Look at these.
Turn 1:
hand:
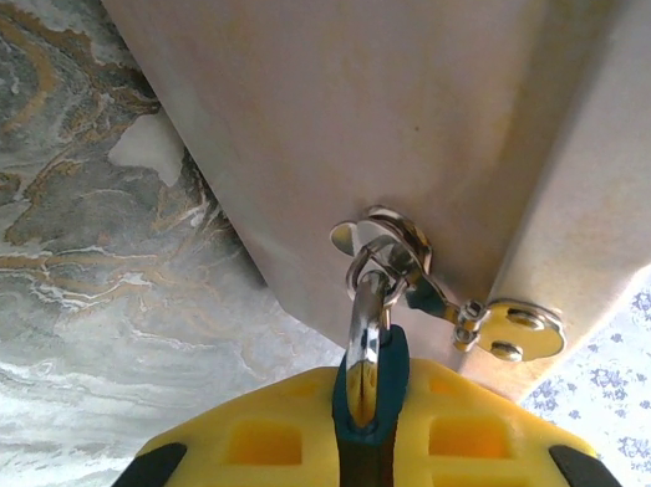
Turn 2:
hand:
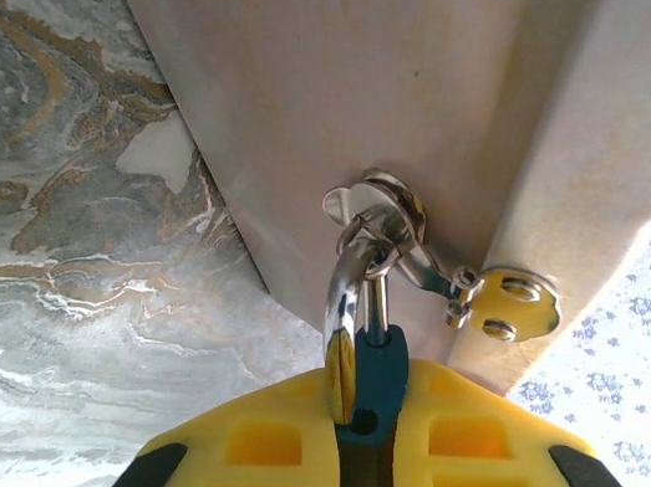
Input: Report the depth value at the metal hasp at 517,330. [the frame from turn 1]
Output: 7.2 centimetres.
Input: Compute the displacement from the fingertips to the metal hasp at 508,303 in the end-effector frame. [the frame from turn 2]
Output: Right 1.9 centimetres / up 3.2 centimetres / back 1.4 centimetres.
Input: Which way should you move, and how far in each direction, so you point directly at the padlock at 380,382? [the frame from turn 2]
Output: Right 0.2 centimetres / up 1.6 centimetres.
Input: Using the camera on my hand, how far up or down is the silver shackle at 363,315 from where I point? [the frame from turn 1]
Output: Up 2.6 centimetres.
